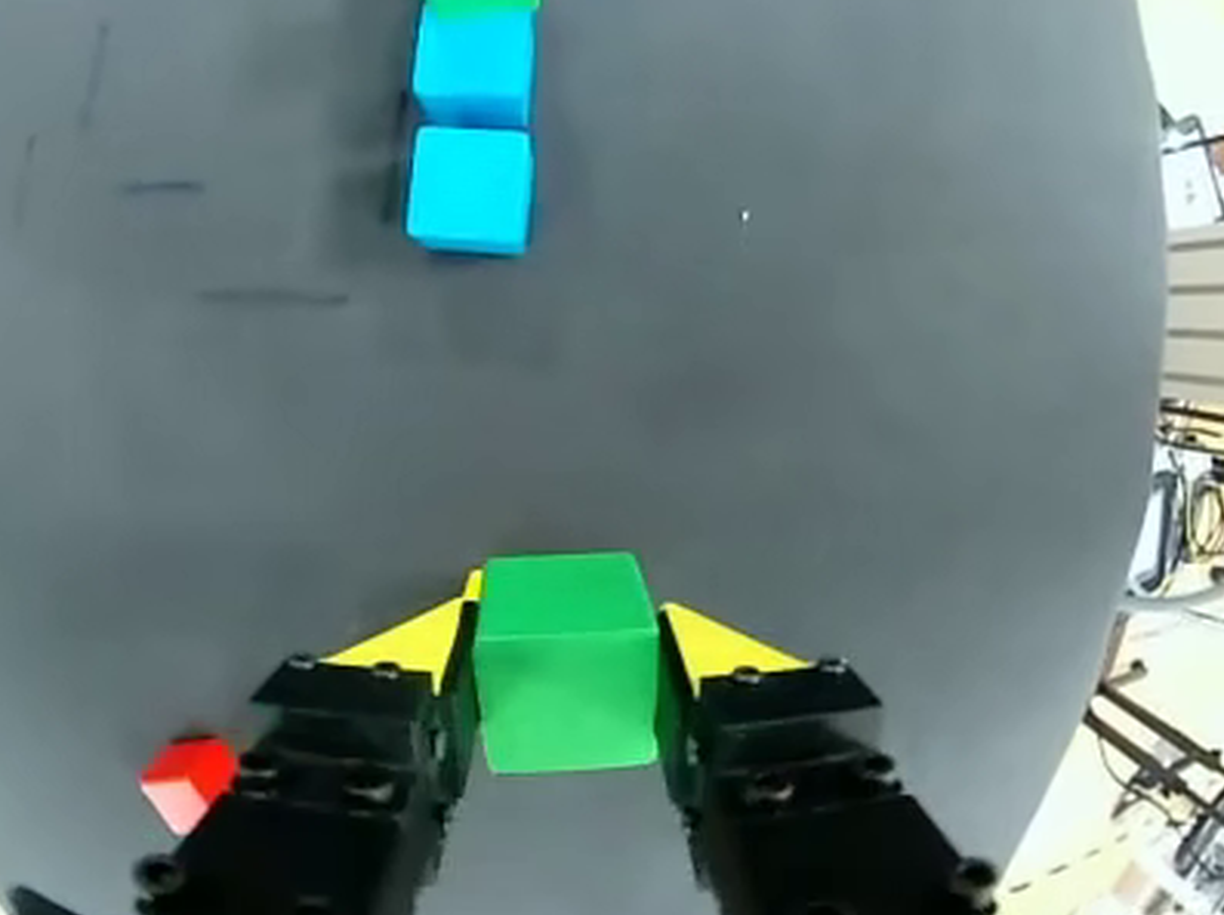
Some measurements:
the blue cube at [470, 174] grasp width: 3.1 cm.
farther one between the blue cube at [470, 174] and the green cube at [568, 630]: The blue cube.
